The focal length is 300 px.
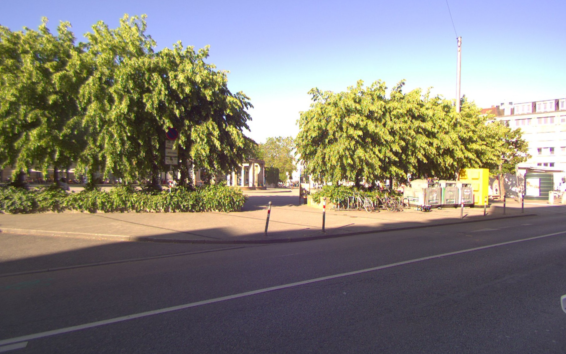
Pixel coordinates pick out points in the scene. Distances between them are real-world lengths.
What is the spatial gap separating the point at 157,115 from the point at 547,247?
13.3 meters

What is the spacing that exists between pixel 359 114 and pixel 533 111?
71.4 m

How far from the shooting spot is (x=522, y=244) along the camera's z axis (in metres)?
7.46

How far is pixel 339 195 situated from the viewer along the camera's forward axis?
52.0 ft

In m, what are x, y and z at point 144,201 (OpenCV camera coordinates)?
(-6.03, 1.03, 13.18)

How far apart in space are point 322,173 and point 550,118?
72866 millimetres

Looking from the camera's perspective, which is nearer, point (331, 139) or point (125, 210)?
point (125, 210)

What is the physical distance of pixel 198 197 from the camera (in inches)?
542

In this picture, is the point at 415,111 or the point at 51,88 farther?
the point at 415,111

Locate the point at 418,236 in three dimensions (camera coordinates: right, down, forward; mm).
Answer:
(3819, 1616, 8504)

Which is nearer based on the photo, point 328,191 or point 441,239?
point 441,239

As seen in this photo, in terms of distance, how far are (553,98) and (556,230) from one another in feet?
267

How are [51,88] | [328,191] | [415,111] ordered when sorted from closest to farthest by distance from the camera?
[51,88]
[328,191]
[415,111]

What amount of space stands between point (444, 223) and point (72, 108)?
613 inches

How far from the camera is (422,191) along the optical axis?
1689cm

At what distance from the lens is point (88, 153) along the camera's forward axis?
39.6 feet

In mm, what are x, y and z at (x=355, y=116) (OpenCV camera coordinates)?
(3677, -2978, 15382)

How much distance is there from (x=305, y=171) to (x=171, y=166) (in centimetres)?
734

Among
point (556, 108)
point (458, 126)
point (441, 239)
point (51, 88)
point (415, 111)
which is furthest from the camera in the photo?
point (556, 108)

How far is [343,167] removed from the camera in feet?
56.8

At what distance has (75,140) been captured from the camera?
42.9 ft

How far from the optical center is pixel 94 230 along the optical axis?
854 cm

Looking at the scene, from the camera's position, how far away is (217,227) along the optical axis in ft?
30.9
